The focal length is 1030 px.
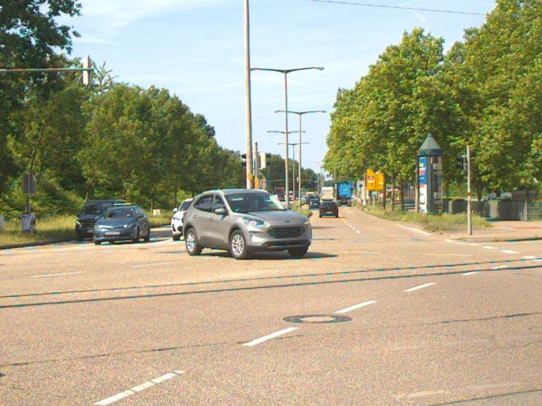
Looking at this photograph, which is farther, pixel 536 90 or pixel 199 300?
pixel 536 90

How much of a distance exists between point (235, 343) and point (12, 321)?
147 inches

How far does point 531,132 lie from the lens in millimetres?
69400

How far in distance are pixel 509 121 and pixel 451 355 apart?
201 feet

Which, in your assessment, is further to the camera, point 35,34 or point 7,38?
point 35,34

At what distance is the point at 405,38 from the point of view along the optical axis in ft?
245

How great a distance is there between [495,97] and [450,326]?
2464 inches

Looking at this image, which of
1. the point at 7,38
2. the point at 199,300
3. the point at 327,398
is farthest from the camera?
the point at 7,38

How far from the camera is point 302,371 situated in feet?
30.2

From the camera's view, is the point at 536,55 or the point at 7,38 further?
the point at 536,55

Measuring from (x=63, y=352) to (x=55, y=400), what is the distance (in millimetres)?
2425

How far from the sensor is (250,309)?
45.7 ft

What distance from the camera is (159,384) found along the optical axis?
8704mm

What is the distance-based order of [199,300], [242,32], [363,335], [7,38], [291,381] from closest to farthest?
[291,381], [363,335], [199,300], [242,32], [7,38]

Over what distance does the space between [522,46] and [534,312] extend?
59.2 m

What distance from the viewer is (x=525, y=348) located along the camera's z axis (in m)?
10.2

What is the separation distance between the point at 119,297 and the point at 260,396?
8402 mm

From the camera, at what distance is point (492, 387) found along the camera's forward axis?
8303mm

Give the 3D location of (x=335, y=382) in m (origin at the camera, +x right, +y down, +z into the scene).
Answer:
(0.54, 1.44, 8.68)

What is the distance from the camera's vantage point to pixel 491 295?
601 inches

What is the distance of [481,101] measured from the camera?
2954 inches

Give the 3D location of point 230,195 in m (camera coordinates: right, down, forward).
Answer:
(-1.04, -0.19, 26.46)

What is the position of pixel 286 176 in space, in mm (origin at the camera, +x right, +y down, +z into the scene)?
(1082, -1704, 70190)
